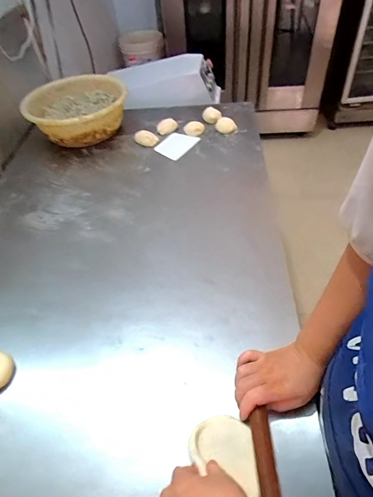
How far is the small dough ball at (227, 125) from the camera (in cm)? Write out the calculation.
Edges: (214, 126), (237, 127)
Real size: about 7.3 cm
Size in pixels = sqrt((237 - 214)^2 + (127 - 126)^2) = 23 px
Focal length: about 330 px
Distance from the camera = focal length * real size / size in pixels = 330 * 7.3 / 23 = 104.7 cm
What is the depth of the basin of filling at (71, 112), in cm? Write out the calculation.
Edges: (22, 115), (127, 92)
Real size: about 36.6 cm
Size in pixels = sqrt((127 - 22)^2 + (115 - 92)^2) = 107 px
Distance from the camera = focal length * real size / size in pixels = 330 * 36.6 / 107 = 112.9 cm
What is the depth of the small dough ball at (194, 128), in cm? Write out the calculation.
Edges: (183, 128), (205, 128)
Real size: about 7.1 cm
Size in pixels = 205 - 183 = 22 px
Distance from the camera = focal length * real size / size in pixels = 330 * 7.1 / 22 = 106.5 cm
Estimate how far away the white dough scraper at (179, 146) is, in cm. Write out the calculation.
Edges: (153, 148), (200, 138)
Real size: about 14.9 cm
Size in pixels = sqrt((200 - 153)^2 + (148 - 138)^2) = 48 px
Distance from the camera = focal length * real size / size in pixels = 330 * 14.9 / 48 = 102.4 cm
